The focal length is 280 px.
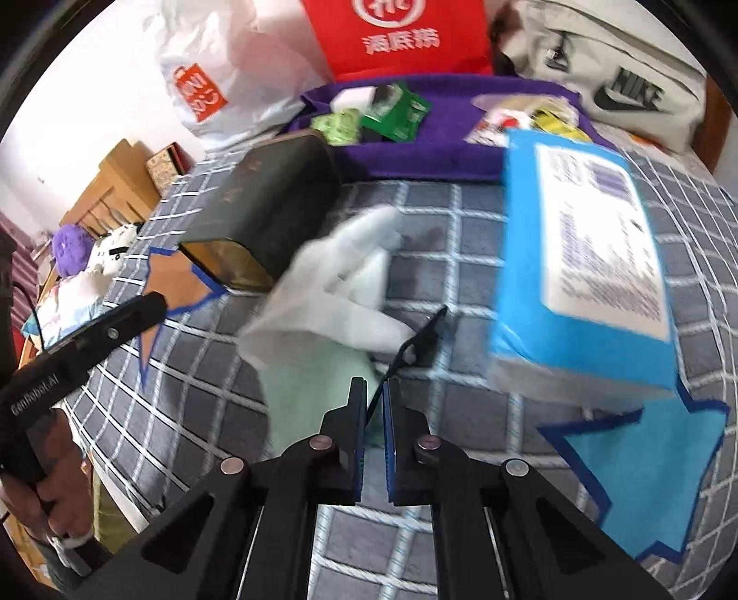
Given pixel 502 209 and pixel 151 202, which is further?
pixel 151 202

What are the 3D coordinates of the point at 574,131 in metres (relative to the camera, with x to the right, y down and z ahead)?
(0.167, -0.152, 0.156)

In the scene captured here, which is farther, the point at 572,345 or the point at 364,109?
the point at 364,109

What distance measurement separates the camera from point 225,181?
7.11 inches

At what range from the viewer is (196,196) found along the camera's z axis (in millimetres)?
314

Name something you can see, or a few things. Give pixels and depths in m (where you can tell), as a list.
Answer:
- glove [350, 267]: 0.153 m
- thin black strip [422, 336]: 0.149 m
- pale green cloth [313, 393]: 0.141 m
- blue star [654, 466]

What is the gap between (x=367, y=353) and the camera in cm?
14.6

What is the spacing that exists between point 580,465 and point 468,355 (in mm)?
87

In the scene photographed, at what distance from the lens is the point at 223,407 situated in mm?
160

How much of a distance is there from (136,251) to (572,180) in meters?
0.481

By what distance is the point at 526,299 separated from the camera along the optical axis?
3.61 inches

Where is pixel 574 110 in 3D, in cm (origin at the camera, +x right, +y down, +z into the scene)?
(20.4, -20.9, 17.9)

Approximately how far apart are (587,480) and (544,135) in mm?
198

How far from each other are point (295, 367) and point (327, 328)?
1.14 inches

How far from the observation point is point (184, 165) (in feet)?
1.994

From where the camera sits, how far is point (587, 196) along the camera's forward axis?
102 millimetres

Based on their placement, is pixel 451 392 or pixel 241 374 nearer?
pixel 451 392

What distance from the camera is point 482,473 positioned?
6.5 centimetres
